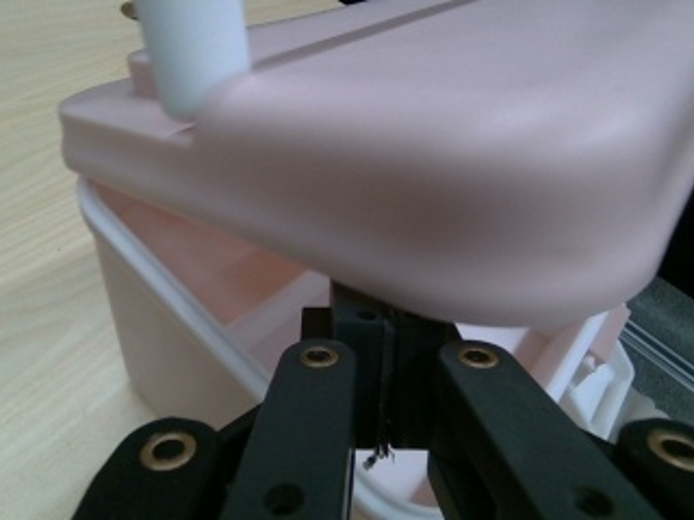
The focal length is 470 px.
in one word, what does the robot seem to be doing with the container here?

opening

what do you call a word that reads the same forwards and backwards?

a palindrome

what depth is the spot at (165, 44) at
Round it.

8 centimetres

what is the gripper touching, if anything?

seems to be the pink lid

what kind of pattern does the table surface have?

it has a light wood grain pattern.

Pick the nearer of the spot at (528, 436) and the spot at (211, 206).

The spot at (528, 436)

